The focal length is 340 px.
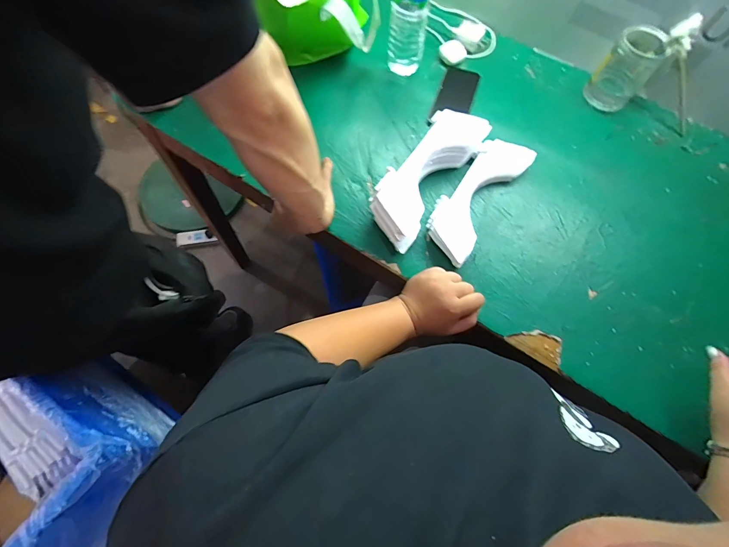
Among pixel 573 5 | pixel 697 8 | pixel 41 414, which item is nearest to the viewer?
pixel 41 414

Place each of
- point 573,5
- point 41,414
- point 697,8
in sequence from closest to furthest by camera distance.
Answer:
point 41,414
point 697,8
point 573,5

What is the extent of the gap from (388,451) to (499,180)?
0.524m

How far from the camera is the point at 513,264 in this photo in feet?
1.779

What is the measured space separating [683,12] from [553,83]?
7.71 inches

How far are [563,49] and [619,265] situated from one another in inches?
18.83

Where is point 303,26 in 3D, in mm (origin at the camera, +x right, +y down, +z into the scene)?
(-100, -405, 561)

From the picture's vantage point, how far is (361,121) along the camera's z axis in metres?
0.630

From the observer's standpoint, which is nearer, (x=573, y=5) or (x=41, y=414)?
(x=41, y=414)

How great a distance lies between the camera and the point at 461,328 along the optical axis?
0.493 meters

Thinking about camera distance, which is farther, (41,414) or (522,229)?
(522,229)

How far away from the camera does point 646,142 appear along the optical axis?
65.0cm

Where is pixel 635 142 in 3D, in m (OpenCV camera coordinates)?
(0.508, -0.246, 0.642)

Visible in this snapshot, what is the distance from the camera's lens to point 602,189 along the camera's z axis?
60.1 centimetres

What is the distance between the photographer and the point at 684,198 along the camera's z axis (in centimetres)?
60.6

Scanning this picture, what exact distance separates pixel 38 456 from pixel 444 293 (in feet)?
1.890

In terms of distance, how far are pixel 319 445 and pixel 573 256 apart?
21.03 inches

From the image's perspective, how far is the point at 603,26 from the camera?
23.59 inches

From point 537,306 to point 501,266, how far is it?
0.259 ft

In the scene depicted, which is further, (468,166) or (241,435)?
(468,166)

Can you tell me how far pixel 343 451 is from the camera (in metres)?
0.173

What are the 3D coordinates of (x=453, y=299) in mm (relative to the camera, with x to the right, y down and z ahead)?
(121, 35, 466)

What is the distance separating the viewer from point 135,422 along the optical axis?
0.540m
